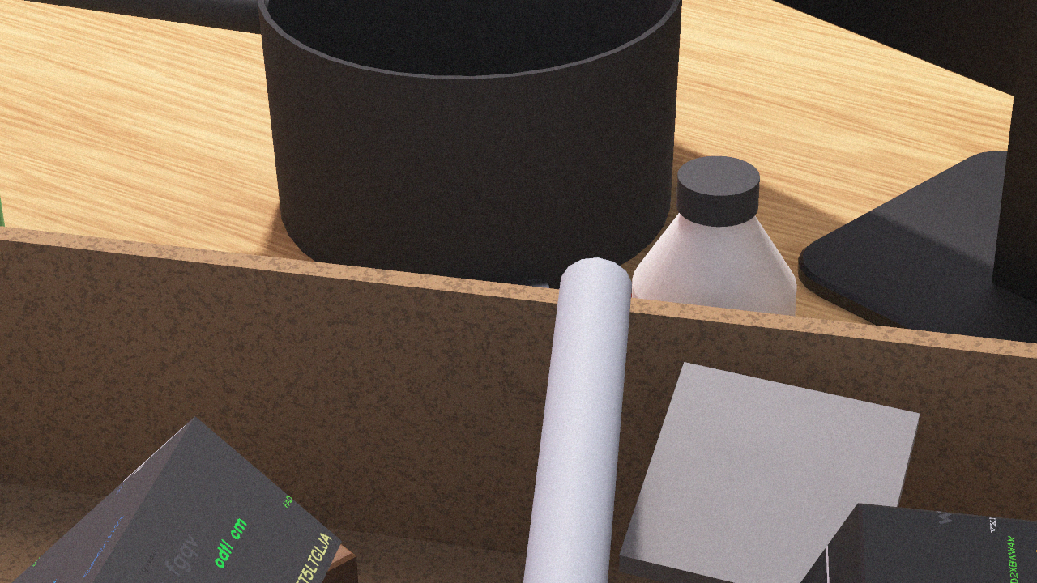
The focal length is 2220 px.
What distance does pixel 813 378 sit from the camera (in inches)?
31.01

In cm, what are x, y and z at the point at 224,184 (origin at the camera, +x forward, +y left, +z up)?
(112.0, 14.8, 5.4)

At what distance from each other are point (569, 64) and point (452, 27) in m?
0.201

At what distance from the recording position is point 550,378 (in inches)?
28.15

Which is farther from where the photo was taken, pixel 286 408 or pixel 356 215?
pixel 356 215

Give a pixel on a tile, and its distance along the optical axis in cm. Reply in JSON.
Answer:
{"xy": [759, 478], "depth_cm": 73.1}

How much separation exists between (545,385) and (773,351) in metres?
0.087

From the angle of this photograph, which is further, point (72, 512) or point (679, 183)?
point (72, 512)

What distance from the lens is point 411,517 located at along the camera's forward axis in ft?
2.835

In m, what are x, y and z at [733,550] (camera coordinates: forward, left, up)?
(0.713, -0.069, -0.083)

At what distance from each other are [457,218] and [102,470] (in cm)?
20.6

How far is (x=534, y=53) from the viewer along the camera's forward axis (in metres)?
1.163

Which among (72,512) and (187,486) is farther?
(72,512)

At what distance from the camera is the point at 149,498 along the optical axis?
0.636 meters

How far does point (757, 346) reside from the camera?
0.786 m

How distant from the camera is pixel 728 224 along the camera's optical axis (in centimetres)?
80.4

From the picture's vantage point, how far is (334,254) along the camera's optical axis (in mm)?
1039

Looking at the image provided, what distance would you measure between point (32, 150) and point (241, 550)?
0.552m
